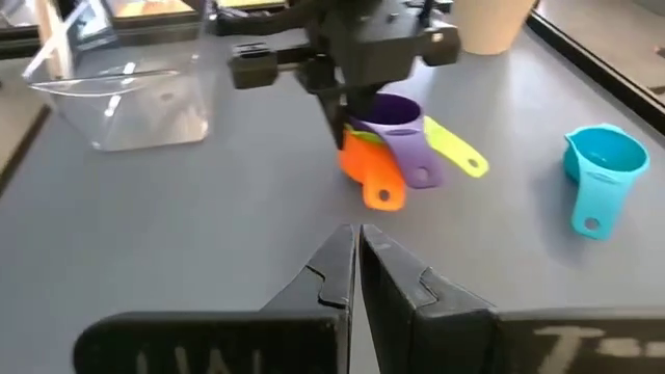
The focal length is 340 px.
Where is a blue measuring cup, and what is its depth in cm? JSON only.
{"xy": [606, 157], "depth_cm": 34.0}
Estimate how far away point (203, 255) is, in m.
0.31
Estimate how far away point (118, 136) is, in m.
0.40
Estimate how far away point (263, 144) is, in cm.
40.3
